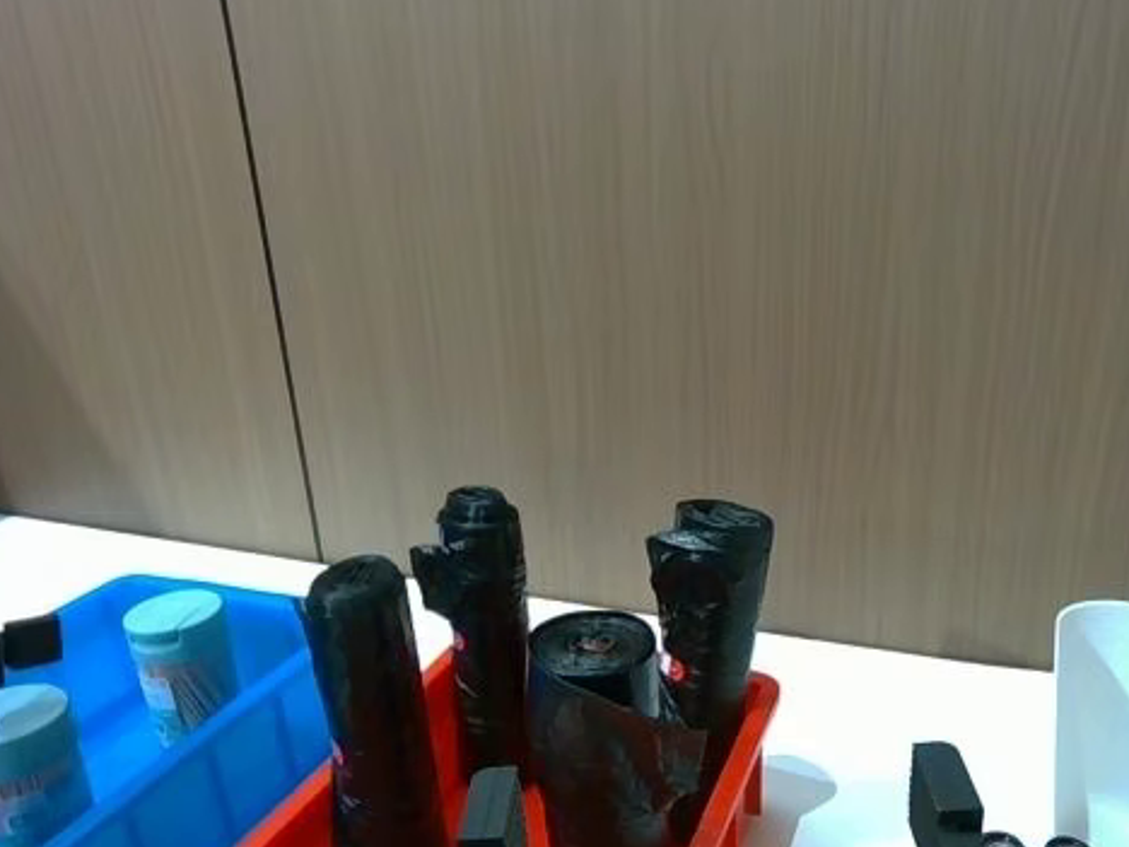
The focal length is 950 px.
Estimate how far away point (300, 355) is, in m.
0.699
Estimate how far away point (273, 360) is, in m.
0.707
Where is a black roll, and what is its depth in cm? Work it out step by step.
Pixel: (358, 631)
Endpoints: (331, 730), (426, 716)
Apparent size = sqrt((426 - 331)^2 + (730 - 716)^2) = 96 px
Actual size: about 3.7 cm
Distance from the camera = focal length * actual size / apparent size = 950 * 3.7 / 96 = 36.6 cm
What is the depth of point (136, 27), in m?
0.643
